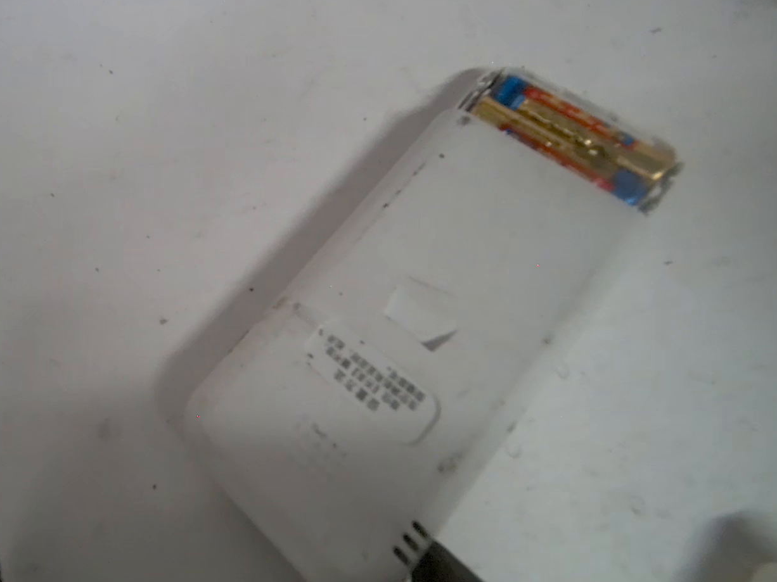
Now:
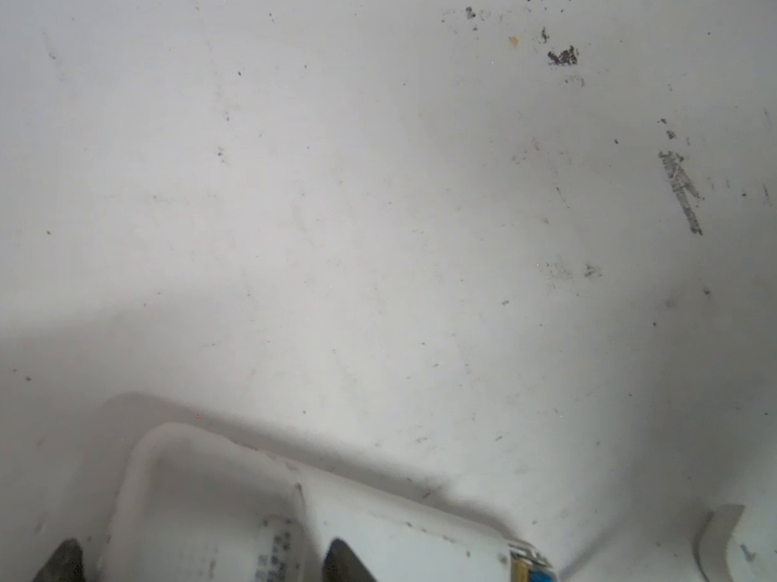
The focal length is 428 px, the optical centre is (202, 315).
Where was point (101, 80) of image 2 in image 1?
out of view
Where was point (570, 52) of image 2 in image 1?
out of view
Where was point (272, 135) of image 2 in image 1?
out of view
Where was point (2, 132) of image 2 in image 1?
out of view
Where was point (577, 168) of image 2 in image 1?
out of view
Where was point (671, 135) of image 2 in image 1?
out of view
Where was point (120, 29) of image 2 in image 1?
out of view
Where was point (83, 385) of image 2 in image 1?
[154, 71]
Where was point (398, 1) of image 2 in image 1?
out of view
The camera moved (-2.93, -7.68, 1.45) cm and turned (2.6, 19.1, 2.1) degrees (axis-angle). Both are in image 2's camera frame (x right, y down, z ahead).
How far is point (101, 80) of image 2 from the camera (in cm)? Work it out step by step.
In image 1: out of view, so can't triangulate
Depth by eye: about 12.5 cm
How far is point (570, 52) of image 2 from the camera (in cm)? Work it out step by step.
In image 1: out of view, so can't triangulate
Depth by eye: about 22.2 cm
